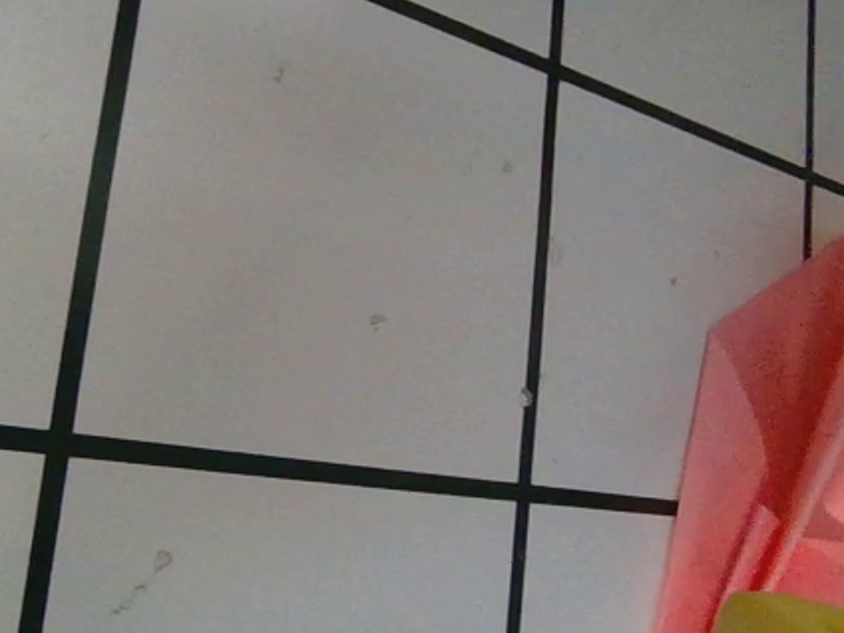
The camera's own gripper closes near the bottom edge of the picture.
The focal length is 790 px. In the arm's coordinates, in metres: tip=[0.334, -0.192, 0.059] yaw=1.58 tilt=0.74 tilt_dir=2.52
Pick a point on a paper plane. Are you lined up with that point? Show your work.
Paper plane: at (813, 438)
Going straight down, the gripper lands at: (184, 567)
Error right in the picture: about 0.182 m
Error up in the picture: about 0.021 m
Picture right, in the arm's axes = (cos(yaw), sin(yaw)) = (cos(1.58), sin(1.58)) = (-0.009, 1.000)
Picture up, in the arm's axes = (-sin(yaw), cos(yaw)) = (-1.000, -0.009)
Move = error right * picture right + error up * picture up = 0.182 * (-0.009, 1.000) + 0.021 * (-1.000, -0.009) = (-0.023, 0.182) m
Goal = tip + move = (0.334, -0.192) + (-0.023, 0.182) = (0.311, -0.010) m
Length of the move = sqrt((-0.023)^2 + 0.182^2) = 0.183 m
Lined up (within 0.02 m)? 0.183 >= 0.02, so no
